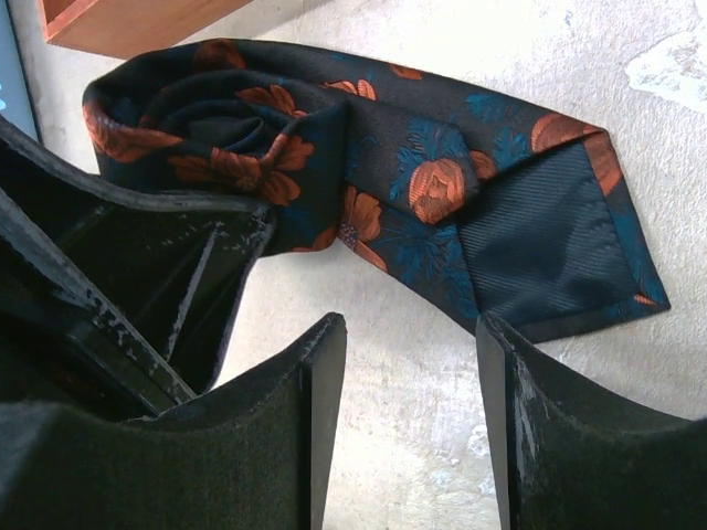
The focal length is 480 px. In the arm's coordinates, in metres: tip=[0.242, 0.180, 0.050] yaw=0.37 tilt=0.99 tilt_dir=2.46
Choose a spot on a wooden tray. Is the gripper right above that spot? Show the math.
Wooden tray: at (118, 28)
Going straight down, the gripper lands at: (457, 310)
Gap right in the picture ≈ -0.170 m
Gap up in the picture ≈ 0.129 m
Picture right, in the arm's axes = (cos(yaw), sin(yaw)) = (cos(0.37), sin(0.37)) = (0.932, 0.362)
Picture up, in the arm's axes = (-sin(yaw), cos(yaw)) = (-0.362, 0.932)
Move = gap right × picture right + gap up × picture up = -0.170 × (0.932, 0.362) + 0.129 × (-0.362, 0.932) = (-0.205, 0.059) m
New position = tip + move = (0.242, 0.180) + (-0.205, 0.059) = (0.037, 0.239) m
Distance to move = √((-0.205)² + 0.059²) = 0.213 m
Lined up (within 0.02 m)? 0.213 ≥ 0.02, so no
